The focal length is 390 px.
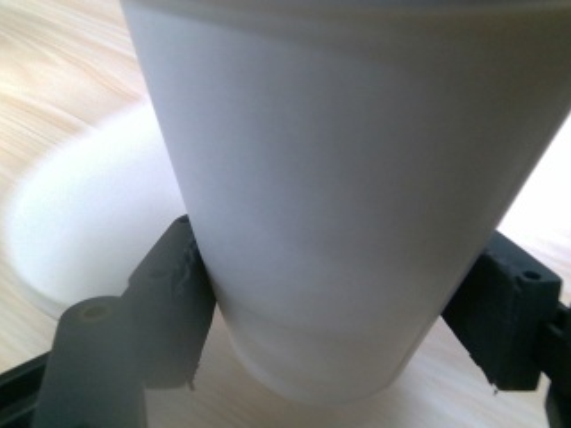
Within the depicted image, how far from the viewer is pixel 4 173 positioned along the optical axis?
177 mm

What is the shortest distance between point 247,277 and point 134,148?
0.423 ft

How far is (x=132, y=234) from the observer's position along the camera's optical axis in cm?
14.3

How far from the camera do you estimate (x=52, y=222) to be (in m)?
0.146

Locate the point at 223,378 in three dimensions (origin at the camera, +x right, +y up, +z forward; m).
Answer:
(-0.019, -0.052, 0.123)

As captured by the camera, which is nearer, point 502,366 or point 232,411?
point 502,366

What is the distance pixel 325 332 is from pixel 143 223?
0.327 feet

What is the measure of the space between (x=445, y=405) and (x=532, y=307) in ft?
0.216

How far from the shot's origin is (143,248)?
5.48 inches

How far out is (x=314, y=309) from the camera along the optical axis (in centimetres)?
6.5

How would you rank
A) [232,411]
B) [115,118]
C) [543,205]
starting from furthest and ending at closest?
[115,118] > [543,205] > [232,411]

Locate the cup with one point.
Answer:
(332,205)

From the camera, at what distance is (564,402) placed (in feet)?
0.212

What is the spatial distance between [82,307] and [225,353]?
0.071 m

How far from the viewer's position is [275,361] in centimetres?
8.2

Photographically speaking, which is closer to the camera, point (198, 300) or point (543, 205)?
point (198, 300)

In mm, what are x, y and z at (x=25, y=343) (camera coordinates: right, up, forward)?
(-84, -42, 126)

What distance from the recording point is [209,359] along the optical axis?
0.416 feet
